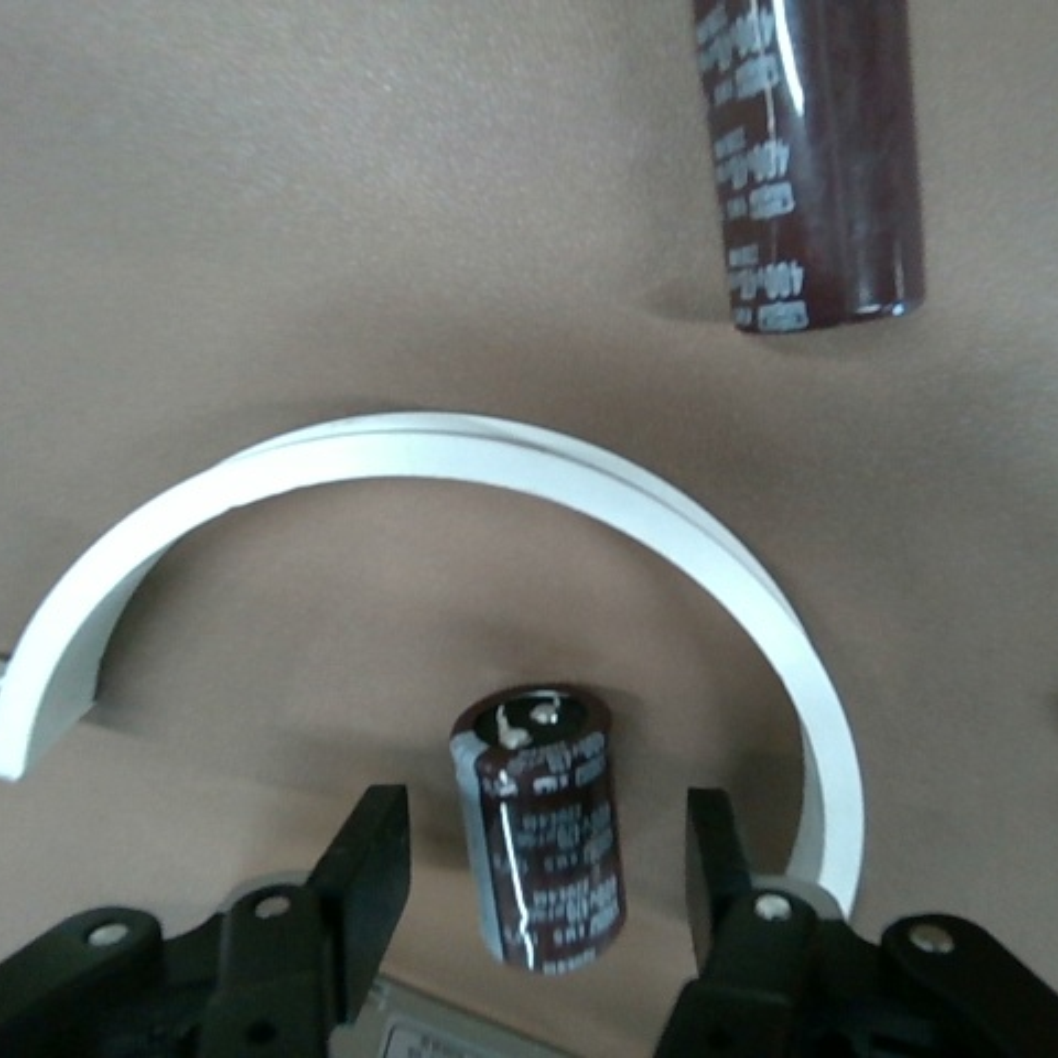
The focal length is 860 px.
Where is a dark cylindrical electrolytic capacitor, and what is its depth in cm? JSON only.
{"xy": [807, 89], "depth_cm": 12.0}
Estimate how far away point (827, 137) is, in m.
0.122
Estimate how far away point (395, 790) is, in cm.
15.7
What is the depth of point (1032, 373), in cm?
15.2
